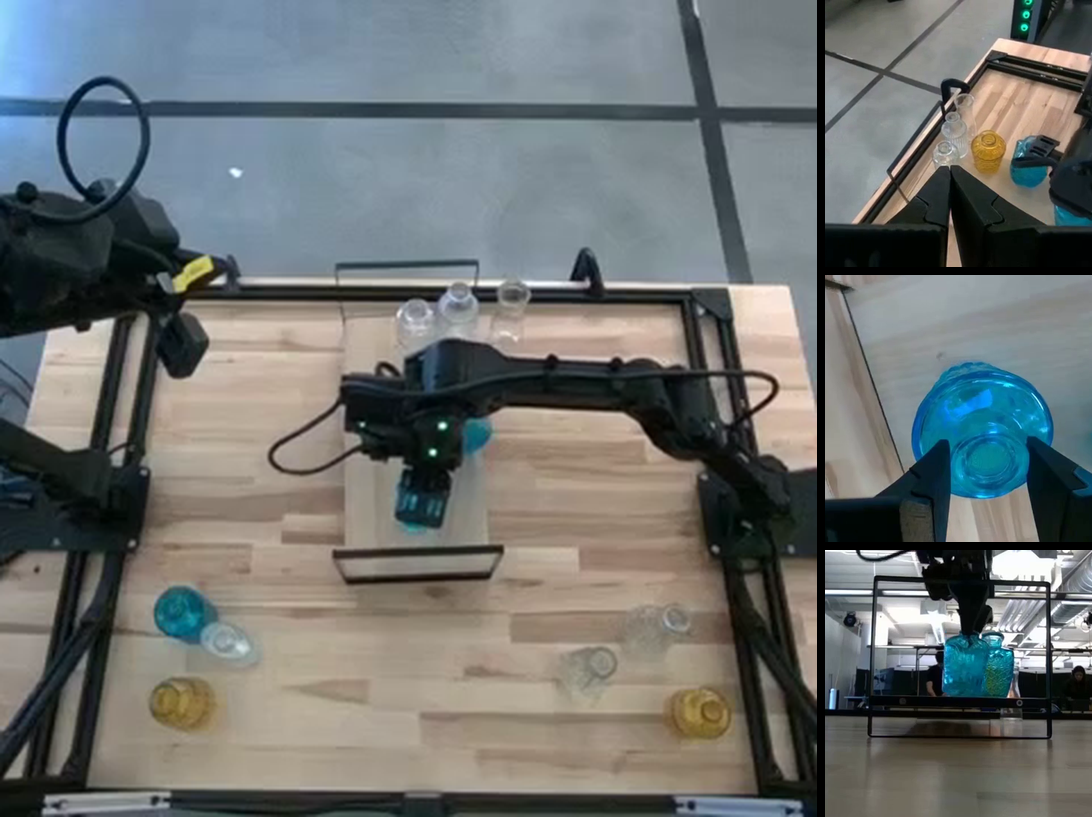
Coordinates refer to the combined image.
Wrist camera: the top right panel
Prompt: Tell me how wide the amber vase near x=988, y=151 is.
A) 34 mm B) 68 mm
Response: B)

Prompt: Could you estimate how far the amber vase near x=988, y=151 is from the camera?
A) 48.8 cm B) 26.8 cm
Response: A)

